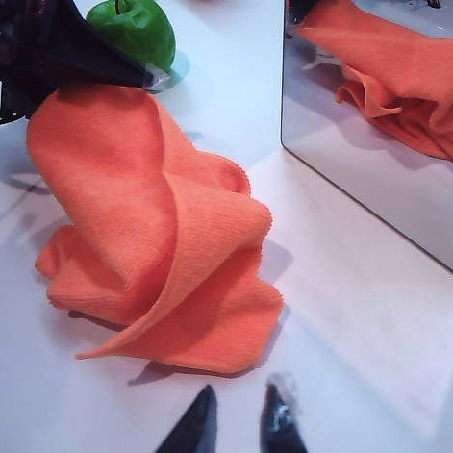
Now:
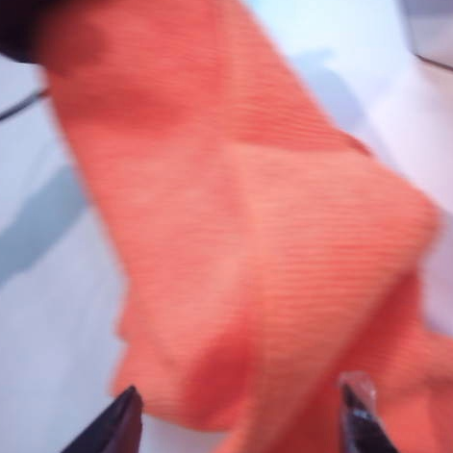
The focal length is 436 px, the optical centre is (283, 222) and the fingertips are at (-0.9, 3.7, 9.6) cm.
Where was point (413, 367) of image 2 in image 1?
[242, 295]
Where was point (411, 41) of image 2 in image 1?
[281, 136]
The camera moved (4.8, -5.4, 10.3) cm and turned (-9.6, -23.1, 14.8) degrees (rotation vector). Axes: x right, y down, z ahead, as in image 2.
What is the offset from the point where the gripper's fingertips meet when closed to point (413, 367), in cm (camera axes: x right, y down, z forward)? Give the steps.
Same point in image 1: (242, 295)
Lens distortion: small
Corrected for the turn = (242, 295) rotated by (9.6, 23.1, -14.8) degrees = (432, 208)
Shift in y = 208 - 367 = -159 px
Pixels from centre = 208 - 222 = -14 px
Depth = (focal length * move down - pixels from centre * move ahead) / shift = (436 * (-5.4) - (-14) * 10.3) / (-159) = (-2354.4 - (-144.2)) / (-159) = -2210.2 / (-159) = 13.9 cm
Right of the camera = (x - centre x) * depth / focal length = (413 - 283) * 13.9 / 436 = 4.1 cm
Down from the camera = (y - centre y) * depth / focal length = (367 - 222) * 13.9 / 436 = 4.6 cm
From the fingertips = (right, down, depth) - fingertips = (4.1, 4.6, 13.9) - (-0.9, 3.7, 9.6) = (5.0, 0.9, 4.3) cm
Between the fingers? no
